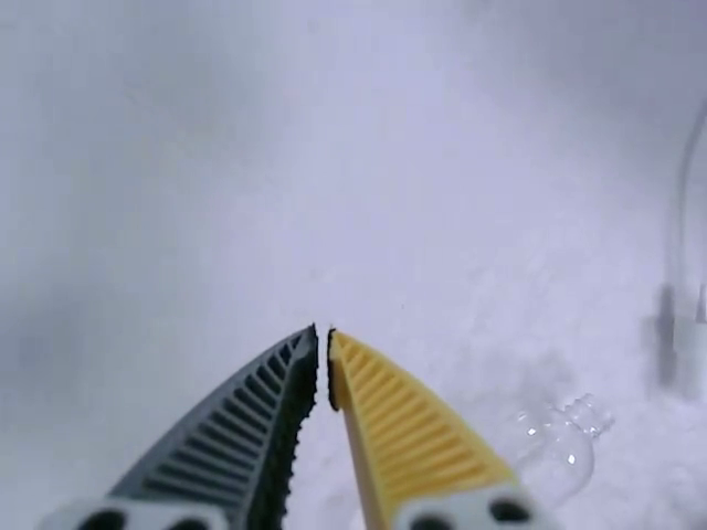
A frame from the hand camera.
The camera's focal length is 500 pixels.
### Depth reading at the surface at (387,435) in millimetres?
About 98mm.

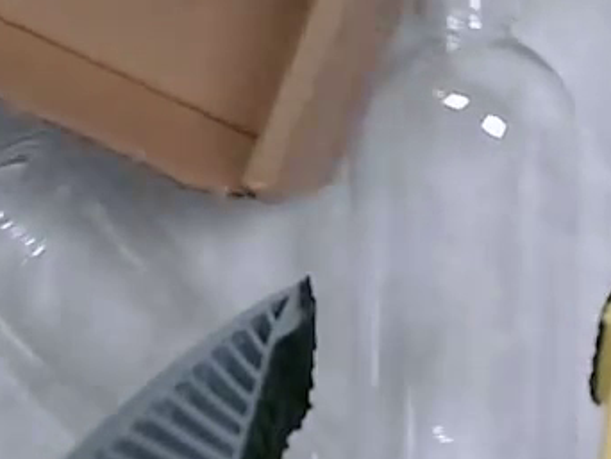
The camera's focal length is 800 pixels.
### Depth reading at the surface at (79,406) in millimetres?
About 199mm.

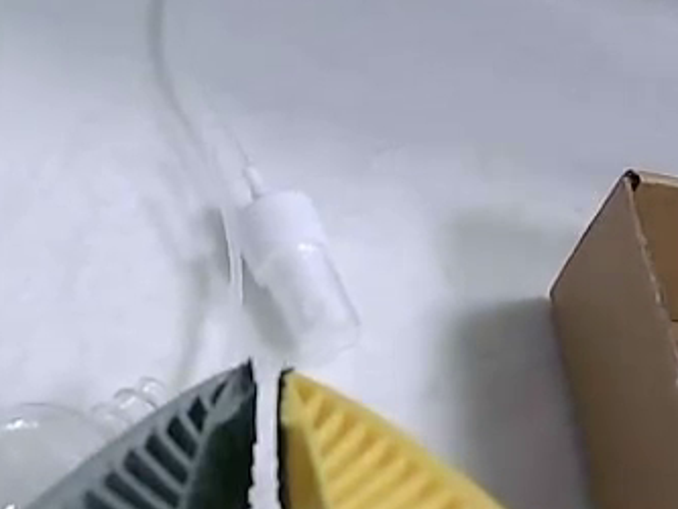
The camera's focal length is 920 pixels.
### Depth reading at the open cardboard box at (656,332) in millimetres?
About 218mm.

